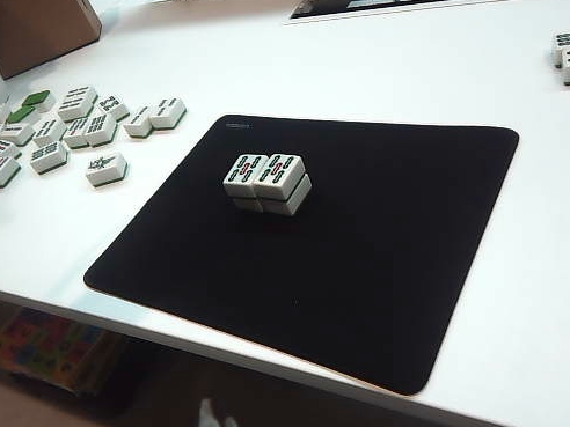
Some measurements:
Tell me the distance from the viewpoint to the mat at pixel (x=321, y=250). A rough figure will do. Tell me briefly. Roughly 47 centimeters from the viewpoint.
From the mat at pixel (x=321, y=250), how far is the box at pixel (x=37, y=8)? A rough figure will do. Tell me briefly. Straight line: 84 centimeters.
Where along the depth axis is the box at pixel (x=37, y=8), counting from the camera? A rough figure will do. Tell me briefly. About 100 centimeters from the camera.
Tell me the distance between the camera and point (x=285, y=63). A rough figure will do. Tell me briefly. 75 centimeters from the camera.
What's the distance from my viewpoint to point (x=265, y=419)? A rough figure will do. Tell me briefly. Roughly 124 centimeters.
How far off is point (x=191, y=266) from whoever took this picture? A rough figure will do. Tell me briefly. Roughly 51 centimeters.
